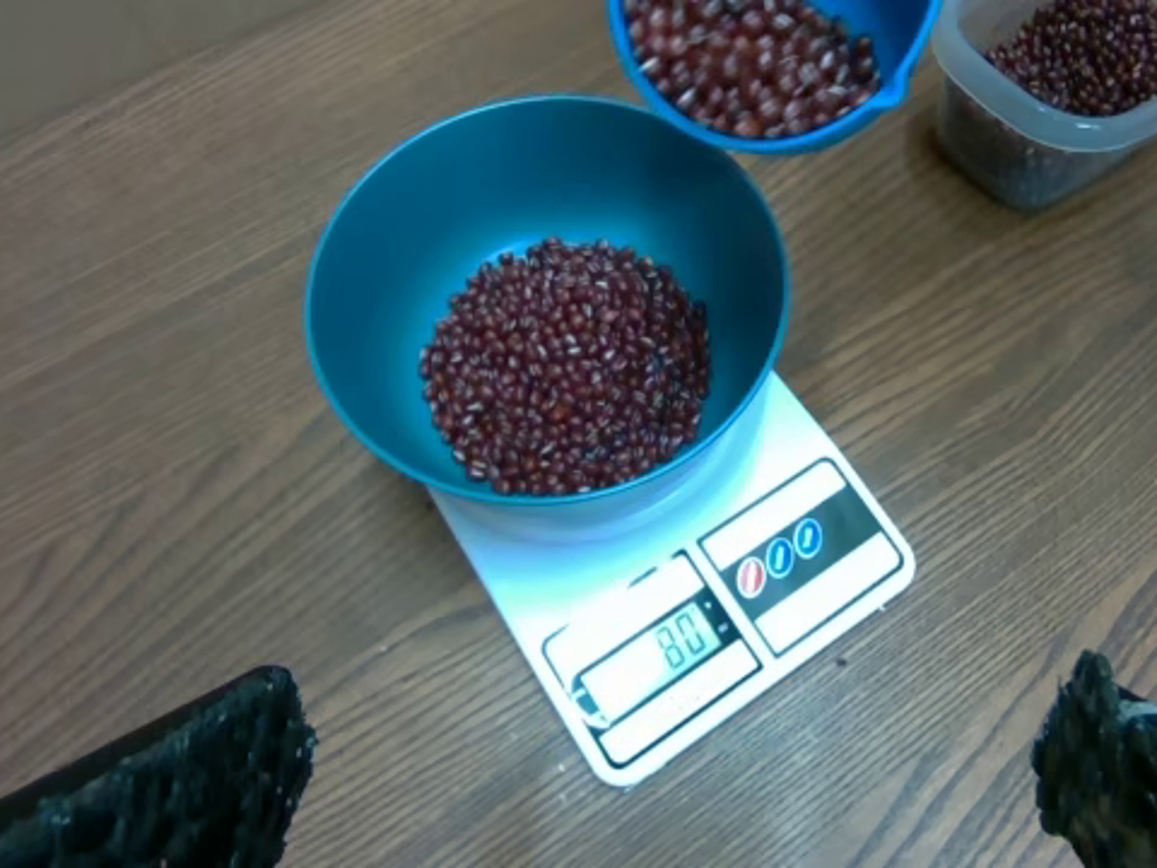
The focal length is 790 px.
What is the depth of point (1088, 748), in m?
0.090
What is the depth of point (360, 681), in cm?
31.3
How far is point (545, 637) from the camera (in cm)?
30.2
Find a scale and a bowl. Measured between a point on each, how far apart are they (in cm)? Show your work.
Scale: at (668, 606), depth ≈ 30.8 cm
Bowl: at (572, 167), depth ≈ 32.5 cm
Difference in the image plane ≈ 18.3 cm
Depth difference = 32.5 − 30.8 = 1.7 cm
Total distance = √(difference in the image plane² + depth difference²) = √(18.3² + 1.7²) = 18.4 cm
